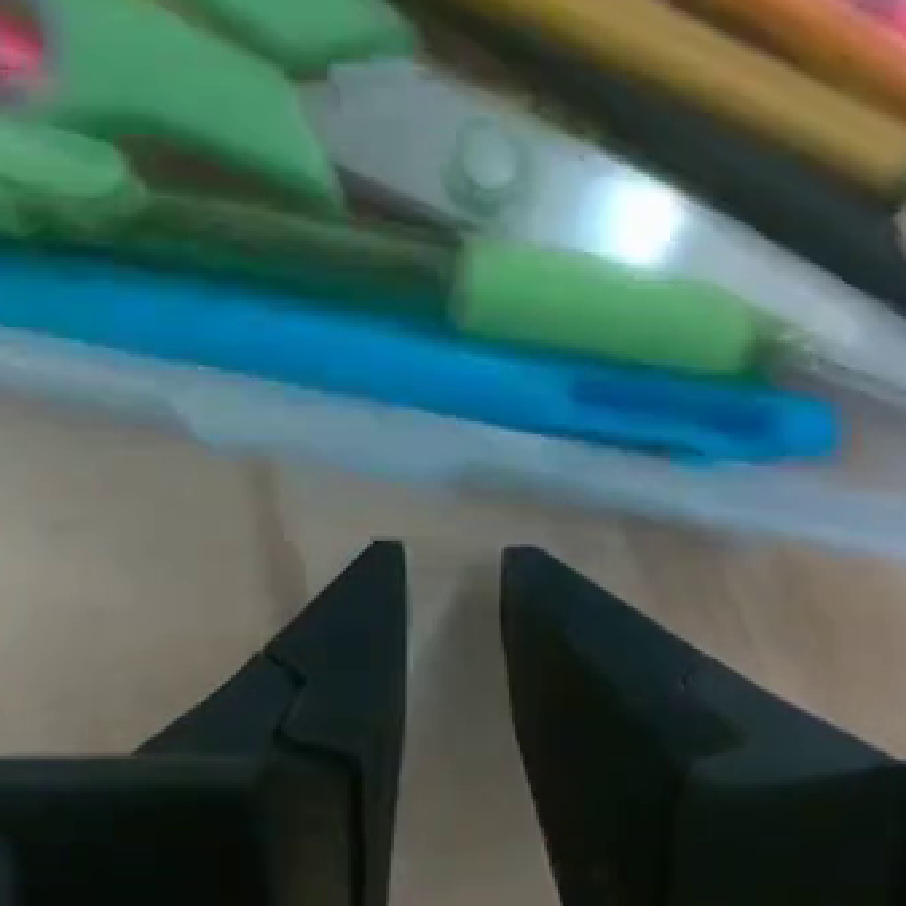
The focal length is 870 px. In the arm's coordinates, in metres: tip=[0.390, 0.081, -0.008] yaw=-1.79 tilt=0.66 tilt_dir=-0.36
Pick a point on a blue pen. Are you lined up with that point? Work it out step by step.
Blue pen: pixel (314, 344)
Where the gripper would land if lowered straight down: (450, 580)
Error right in the image ≈ -0.018 m
Error up in the image ≈ 0.023 m
Image right, in the arm's axes = (cos(yaw), sin(yaw)) = (cos(-1.79), sin(-1.79)) = (-0.217, -0.976)
Image up, in the arm's axes = (-sin(yaw), cos(yaw)) = (0.976, -0.217)
Move = error right × image right + error up × image up = -0.018 × (-0.217, -0.976) + 0.023 × (0.976, -0.217) = (0.026, 0.013) m
Goal = tip + move = (0.390, 0.081) + (0.026, 0.013) = (0.416, 0.094) m
Length of the move = √(0.026² + 0.013²) = 0.029 m
Lined up (within 0.02 m)? 0.029 ≥ 0.02, so no
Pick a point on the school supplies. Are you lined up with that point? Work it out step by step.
School supplies: pixel (398, 237)
Where the gripper would land if lowered straight down: (450, 580)
Error right in the image ≈ -0.010 m
Error up in the image ≈ 0.035 m
Image right, in the arm's axes = (cos(yaw), sin(yaw)) = (cos(-1.79), sin(-1.79)) = (-0.217, -0.976)
Image up, in the arm's axes = (-sin(yaw), cos(yaw)) = (0.976, -0.217)
Move = error right × image right + error up × image up = -0.010 × (-0.217, -0.976) + 0.035 × (0.976, -0.217) = (0.036, 0.002) m
Goal = tip + move = (0.390, 0.081) + (0.036, 0.002) = (0.426, 0.083) m
Length of the move = √(0.036² + 0.002²) = 0.036 m
Lined up (within 0.02 m)? 0.036 ≥ 0.02, so no
